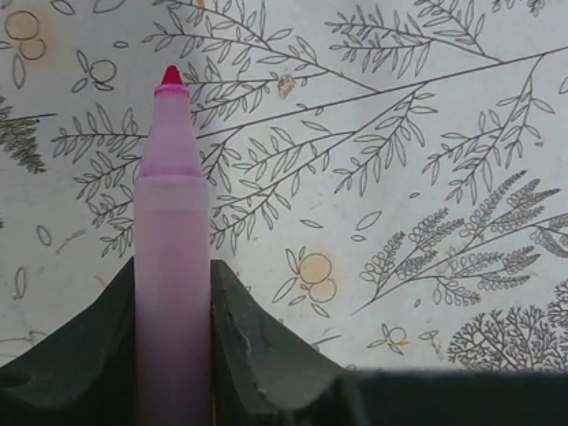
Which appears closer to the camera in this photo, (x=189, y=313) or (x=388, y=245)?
(x=189, y=313)

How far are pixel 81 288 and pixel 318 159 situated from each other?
0.260 feet

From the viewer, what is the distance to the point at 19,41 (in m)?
0.146

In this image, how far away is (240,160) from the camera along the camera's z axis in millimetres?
171

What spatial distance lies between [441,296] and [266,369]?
0.129 m

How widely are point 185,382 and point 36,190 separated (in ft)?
0.251

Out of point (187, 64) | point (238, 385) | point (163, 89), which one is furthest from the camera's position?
point (187, 64)

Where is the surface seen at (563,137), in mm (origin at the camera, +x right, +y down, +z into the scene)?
(86, -24, 202)

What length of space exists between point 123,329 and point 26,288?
7.9 centimetres

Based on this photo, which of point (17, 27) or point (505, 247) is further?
point (505, 247)

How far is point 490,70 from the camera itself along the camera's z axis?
190 mm

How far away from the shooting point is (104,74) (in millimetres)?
155

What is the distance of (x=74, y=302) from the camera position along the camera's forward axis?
164 millimetres

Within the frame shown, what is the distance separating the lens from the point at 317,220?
0.182 meters

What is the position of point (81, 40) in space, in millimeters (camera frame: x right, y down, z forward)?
(-54, -47, 151)

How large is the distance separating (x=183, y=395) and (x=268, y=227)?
2.96 inches

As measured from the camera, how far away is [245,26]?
0.539 feet

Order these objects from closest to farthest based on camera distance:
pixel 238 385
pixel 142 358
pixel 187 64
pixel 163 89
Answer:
pixel 238 385
pixel 142 358
pixel 163 89
pixel 187 64

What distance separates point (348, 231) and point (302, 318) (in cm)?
3.0

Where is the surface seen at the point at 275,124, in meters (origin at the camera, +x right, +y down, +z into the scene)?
(-0.003, -0.025, 0.172)

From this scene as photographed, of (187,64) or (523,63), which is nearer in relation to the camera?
(187,64)

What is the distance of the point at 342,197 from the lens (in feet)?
0.600

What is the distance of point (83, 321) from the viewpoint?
0.097 m
